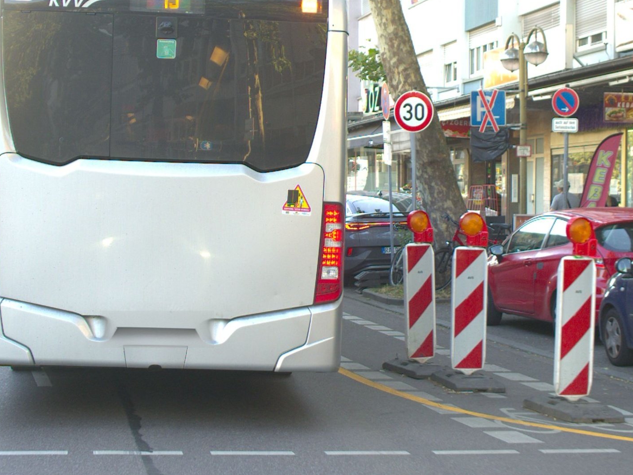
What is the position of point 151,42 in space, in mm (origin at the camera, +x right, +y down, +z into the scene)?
(-1052, -1234, 9712)

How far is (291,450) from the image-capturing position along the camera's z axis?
31.4 feet

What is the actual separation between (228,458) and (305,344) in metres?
1.03

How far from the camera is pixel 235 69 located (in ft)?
32.1

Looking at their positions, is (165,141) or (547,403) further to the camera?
(547,403)

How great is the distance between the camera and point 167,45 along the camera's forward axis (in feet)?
31.8

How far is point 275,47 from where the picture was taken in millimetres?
9809

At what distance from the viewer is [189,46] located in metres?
9.76

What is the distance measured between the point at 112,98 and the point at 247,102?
86 cm

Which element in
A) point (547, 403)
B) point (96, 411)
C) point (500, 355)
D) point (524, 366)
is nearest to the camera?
point (96, 411)

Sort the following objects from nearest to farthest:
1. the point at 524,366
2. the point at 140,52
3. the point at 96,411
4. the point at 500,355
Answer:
the point at 140,52
the point at 96,411
the point at 524,366
the point at 500,355

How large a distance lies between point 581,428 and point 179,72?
12.7ft

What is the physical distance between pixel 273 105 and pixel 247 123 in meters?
0.20

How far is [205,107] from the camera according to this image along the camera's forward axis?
31.9 ft

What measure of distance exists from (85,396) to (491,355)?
17.0 ft

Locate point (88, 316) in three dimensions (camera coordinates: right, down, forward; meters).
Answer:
(-1.46, 0.50, 9.72)

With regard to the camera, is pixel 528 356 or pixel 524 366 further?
pixel 528 356

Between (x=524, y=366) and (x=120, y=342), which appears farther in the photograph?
(x=524, y=366)

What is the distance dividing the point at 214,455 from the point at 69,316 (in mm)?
1331

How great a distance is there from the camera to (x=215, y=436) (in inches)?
395

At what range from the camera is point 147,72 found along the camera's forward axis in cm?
971

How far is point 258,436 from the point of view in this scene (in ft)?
33.0

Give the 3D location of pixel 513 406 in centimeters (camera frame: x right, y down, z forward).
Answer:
(153, 130, 1192)
